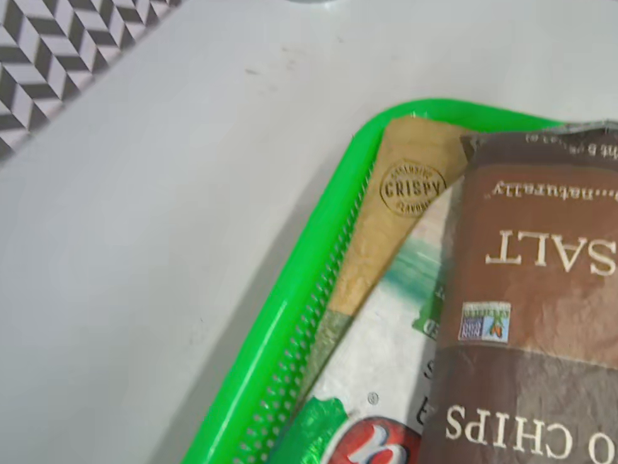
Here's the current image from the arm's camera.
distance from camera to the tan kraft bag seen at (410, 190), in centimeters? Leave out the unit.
28.0

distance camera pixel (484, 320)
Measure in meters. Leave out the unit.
0.197

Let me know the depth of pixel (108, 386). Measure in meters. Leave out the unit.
0.356

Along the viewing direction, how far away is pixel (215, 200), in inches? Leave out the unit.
17.2

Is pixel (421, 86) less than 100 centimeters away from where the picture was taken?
yes

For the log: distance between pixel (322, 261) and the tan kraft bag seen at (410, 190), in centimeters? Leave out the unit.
7.4

